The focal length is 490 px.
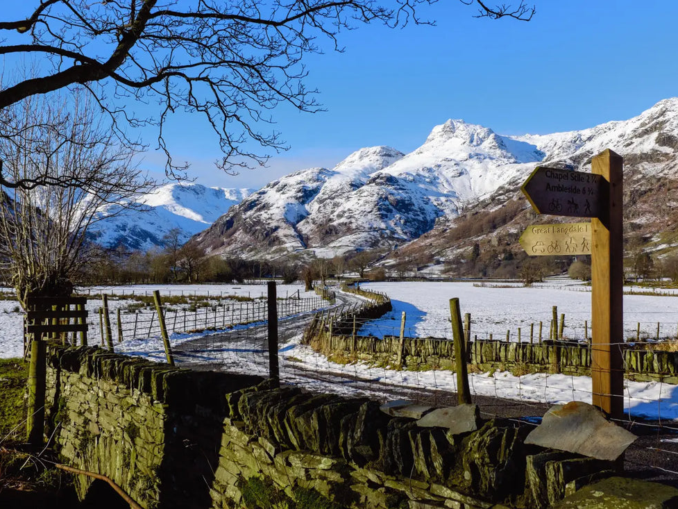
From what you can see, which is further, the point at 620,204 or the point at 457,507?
the point at 620,204

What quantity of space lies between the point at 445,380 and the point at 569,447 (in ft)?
28.0

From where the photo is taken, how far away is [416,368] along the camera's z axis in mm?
12208

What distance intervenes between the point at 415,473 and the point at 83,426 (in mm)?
5882

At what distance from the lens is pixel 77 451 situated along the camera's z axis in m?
6.97

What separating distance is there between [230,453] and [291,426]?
1.10 meters

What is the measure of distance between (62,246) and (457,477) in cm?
1373

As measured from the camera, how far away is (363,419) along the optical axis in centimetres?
330

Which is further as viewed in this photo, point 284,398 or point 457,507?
point 284,398

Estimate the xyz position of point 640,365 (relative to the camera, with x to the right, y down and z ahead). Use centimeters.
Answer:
(571, 211, 945)

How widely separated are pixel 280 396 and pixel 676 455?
4648mm

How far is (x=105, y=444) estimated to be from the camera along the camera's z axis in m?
6.31

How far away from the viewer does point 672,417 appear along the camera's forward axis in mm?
7568

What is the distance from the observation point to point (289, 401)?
406cm

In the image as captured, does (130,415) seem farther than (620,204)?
Yes

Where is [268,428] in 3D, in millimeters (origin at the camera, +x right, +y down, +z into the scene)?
(-579, 1423, 4013)

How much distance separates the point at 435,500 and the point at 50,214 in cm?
1416

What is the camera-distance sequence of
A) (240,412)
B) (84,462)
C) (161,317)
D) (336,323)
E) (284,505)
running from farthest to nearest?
(336,323), (161,317), (84,462), (240,412), (284,505)

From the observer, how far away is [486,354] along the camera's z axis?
37.0 feet

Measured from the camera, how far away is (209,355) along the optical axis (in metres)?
14.7

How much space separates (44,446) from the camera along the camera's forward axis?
7.63 metres

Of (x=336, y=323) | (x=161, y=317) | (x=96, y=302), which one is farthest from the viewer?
(x=96, y=302)

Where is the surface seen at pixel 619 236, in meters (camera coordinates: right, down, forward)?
(2.23, -0.14, 3.95)
